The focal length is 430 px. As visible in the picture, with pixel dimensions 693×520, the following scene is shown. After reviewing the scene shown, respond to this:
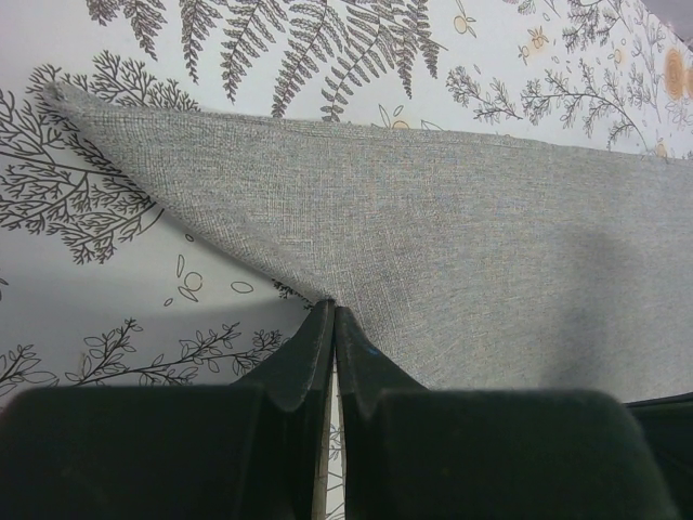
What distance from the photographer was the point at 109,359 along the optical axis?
12.3cm

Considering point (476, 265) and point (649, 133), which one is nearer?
point (476, 265)

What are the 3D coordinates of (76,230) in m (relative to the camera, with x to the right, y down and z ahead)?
(-0.073, -0.009, 0.117)

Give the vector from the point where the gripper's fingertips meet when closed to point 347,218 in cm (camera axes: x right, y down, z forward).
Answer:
(0.5, -3.6, 1.5)

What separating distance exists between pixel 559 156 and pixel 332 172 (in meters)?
0.158

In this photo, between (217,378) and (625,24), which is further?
(625,24)

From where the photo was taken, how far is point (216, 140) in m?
0.133

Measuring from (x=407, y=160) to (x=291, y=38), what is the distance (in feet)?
0.217

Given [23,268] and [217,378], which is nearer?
[23,268]

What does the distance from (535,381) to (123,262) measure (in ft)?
0.726

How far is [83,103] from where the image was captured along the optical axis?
0.114 m

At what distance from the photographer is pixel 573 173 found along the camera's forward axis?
0.254 meters

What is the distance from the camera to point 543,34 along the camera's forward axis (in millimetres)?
234

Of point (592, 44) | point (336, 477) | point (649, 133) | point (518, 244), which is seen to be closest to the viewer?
point (336, 477)

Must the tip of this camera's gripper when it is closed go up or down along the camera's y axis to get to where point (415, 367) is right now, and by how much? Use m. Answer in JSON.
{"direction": "down", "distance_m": 0.027}

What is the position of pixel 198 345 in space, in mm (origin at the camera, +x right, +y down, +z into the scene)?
(-45, 26, 137)

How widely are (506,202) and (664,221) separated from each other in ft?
0.677

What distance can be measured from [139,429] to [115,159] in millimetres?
108

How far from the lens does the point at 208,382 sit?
0.458 feet

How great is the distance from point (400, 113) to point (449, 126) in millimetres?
31

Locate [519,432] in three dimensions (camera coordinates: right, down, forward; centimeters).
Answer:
(1.3, 1.2, 3.1)

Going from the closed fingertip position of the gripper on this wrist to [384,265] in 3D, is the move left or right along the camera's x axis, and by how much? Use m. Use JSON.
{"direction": "right", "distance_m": 0.021}

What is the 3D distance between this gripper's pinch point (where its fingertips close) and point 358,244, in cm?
3.3

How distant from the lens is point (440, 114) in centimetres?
19.2

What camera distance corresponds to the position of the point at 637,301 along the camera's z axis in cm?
31.3

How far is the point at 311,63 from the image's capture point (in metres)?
0.155

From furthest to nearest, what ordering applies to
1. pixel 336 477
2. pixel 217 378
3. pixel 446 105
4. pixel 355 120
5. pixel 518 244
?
pixel 518 244, pixel 446 105, pixel 355 120, pixel 217 378, pixel 336 477
